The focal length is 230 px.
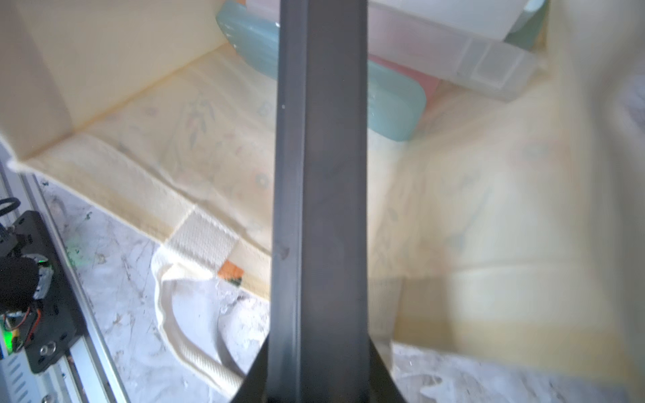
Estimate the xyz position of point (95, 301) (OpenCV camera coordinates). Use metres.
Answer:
(-0.277, 0.117, 0.281)

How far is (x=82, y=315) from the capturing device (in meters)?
0.279

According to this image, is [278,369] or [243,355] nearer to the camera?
[278,369]

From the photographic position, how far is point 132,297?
0.890ft

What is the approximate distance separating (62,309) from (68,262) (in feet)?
0.189

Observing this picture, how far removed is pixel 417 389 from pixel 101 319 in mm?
358

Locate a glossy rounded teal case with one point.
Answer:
[393, 104]

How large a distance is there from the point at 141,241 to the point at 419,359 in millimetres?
336

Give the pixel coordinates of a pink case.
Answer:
(422, 79)

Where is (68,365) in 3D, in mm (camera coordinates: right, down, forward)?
(-297, 183, 268)

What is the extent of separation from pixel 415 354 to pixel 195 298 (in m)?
0.233

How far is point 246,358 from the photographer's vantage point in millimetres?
229

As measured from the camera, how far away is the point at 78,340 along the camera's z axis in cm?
27.2

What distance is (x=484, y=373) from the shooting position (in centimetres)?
18.9

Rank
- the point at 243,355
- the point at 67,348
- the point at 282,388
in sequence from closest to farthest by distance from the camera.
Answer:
the point at 282,388, the point at 243,355, the point at 67,348

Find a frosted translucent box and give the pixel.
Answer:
(454, 59)

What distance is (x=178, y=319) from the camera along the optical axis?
25.3 centimetres

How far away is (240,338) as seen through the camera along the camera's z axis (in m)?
0.234

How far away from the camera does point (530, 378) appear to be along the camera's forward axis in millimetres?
183

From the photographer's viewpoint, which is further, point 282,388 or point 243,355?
point 243,355
